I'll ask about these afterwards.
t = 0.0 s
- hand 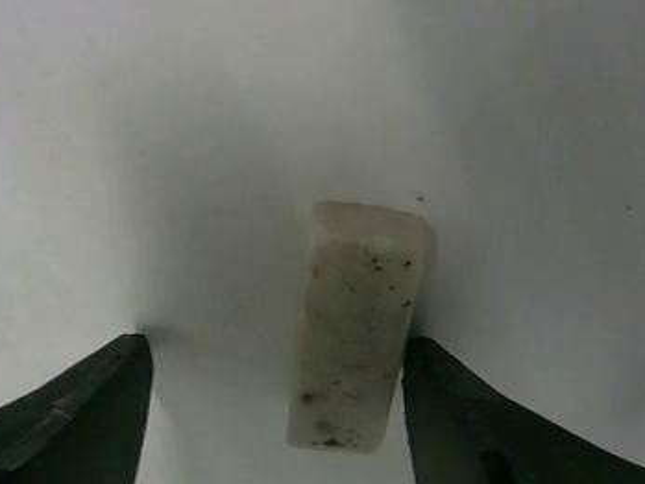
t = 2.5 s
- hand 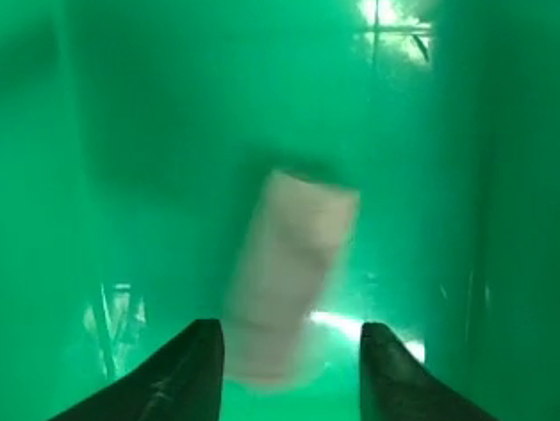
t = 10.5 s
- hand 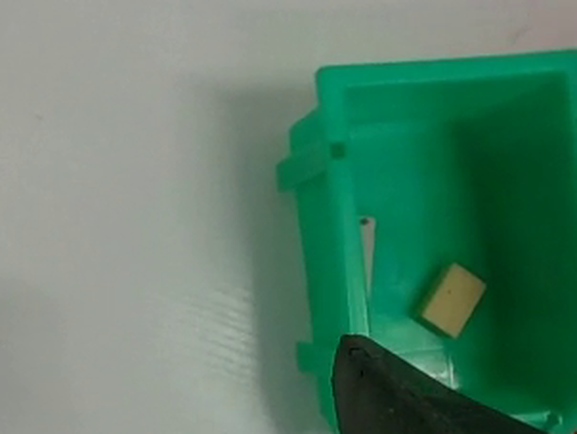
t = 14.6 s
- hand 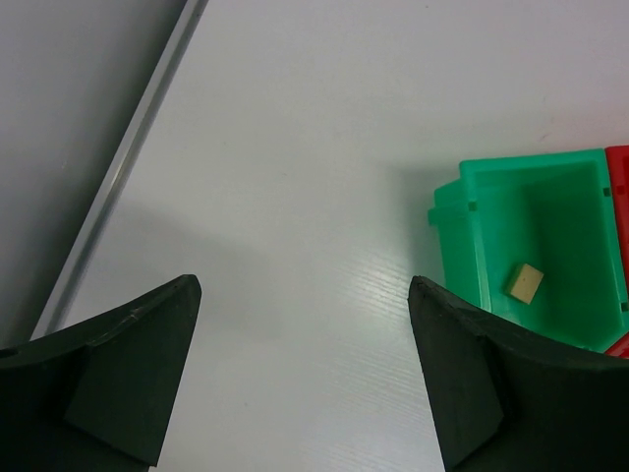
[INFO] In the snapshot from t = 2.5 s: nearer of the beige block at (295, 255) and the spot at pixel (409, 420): the spot at pixel (409, 420)
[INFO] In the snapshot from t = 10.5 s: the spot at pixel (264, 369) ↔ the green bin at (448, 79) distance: 6.2 inches
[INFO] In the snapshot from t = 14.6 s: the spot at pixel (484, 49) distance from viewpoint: 14.6 inches
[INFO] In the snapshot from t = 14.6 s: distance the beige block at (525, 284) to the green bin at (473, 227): 4.3 inches
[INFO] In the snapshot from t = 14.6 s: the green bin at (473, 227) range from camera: 10.7 inches
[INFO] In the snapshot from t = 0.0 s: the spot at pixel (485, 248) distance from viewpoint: 5.2 inches
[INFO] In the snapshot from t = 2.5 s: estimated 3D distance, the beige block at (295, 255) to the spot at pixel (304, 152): 1.0 inches
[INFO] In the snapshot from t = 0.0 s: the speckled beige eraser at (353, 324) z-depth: 5.3 inches
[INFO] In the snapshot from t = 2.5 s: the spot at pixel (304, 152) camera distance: 6.5 inches
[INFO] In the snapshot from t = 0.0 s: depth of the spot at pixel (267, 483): 6.6 inches
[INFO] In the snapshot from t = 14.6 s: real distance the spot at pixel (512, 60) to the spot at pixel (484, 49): 1.2 inches
